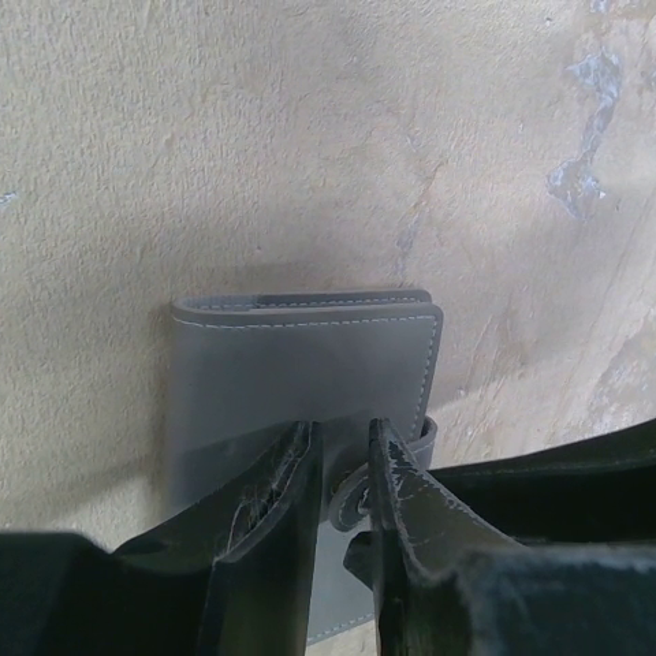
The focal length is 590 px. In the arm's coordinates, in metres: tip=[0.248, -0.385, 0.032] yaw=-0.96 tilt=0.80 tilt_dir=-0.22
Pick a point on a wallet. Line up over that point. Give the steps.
Wallet: at (286, 358)
Going straight down, the gripper lands at: (327, 422)
Error right in the picture ≈ -0.011 m
Error up in the picture ≈ 0.020 m
Picture right, in the arm's axes = (cos(yaw), sin(yaw)) = (cos(-0.96), sin(-0.96)) = (0.574, -0.819)
Picture up, in the arm's axes = (-sin(yaw), cos(yaw)) = (0.819, 0.574)
Move = error right · picture right + error up · picture up = -0.011 · (0.574, -0.819) + 0.020 · (0.819, 0.574) = (0.010, 0.020) m
New position = tip + move = (0.248, -0.385) + (0.010, 0.020) = (0.258, -0.365) m
Length of the move = √(0.010² + 0.020²) = 0.022 m
Lined up to begin with (within 0.02 m)? 0.022 ≥ 0.02, so no
